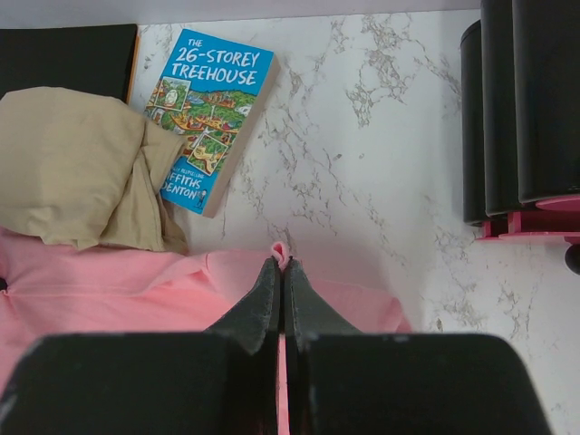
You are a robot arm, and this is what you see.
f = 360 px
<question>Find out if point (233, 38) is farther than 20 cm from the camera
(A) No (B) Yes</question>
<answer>(B) Yes</answer>
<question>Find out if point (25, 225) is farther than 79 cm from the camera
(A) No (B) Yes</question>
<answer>(A) No</answer>
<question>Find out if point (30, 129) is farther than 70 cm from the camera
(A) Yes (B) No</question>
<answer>(B) No</answer>
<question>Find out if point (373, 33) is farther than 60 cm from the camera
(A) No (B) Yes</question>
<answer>(A) No</answer>
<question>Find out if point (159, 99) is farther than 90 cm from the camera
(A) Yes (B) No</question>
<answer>(B) No</answer>
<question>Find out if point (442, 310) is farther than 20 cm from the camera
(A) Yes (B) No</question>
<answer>(A) Yes</answer>
